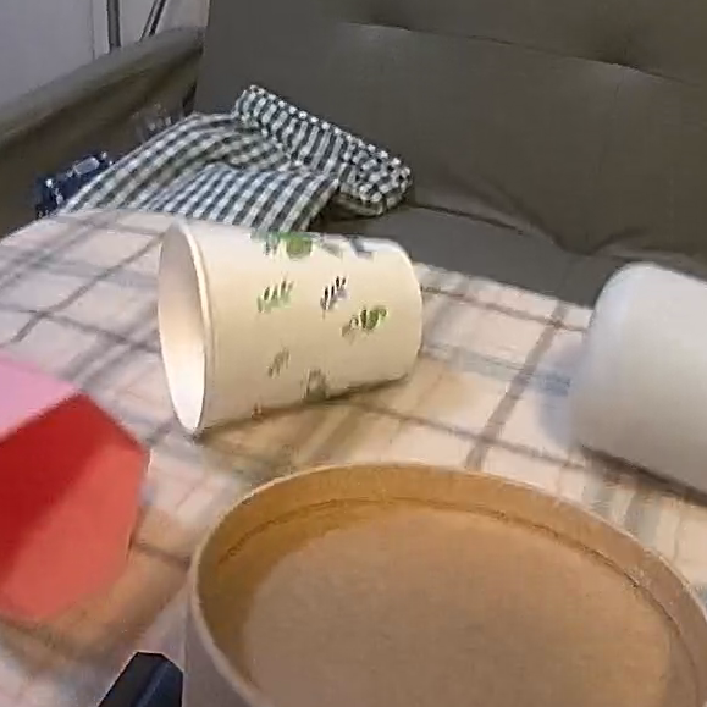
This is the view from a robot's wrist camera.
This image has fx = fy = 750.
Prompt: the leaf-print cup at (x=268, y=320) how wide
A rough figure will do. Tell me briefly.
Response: Roughly 6 cm.

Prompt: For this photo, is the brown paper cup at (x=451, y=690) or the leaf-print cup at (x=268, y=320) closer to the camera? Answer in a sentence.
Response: That would be the brown paper cup.

